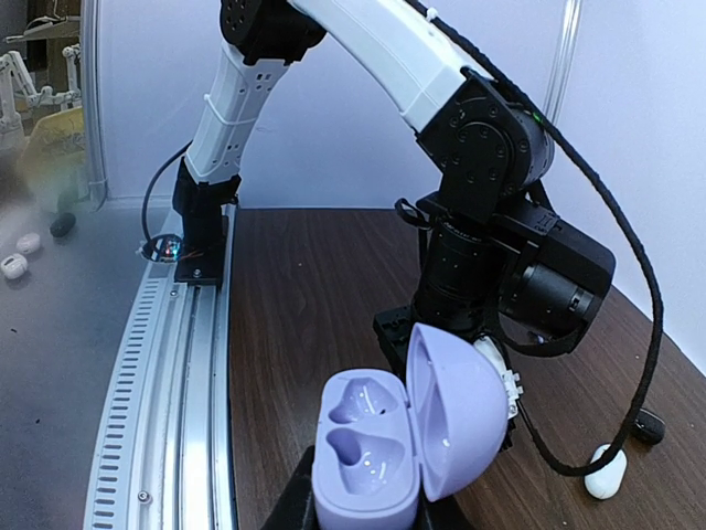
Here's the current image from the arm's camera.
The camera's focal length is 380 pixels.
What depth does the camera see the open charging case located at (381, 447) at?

3 inches.

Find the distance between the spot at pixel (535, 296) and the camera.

8 inches.

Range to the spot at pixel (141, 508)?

9 inches.

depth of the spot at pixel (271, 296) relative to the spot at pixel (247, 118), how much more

4 inches.

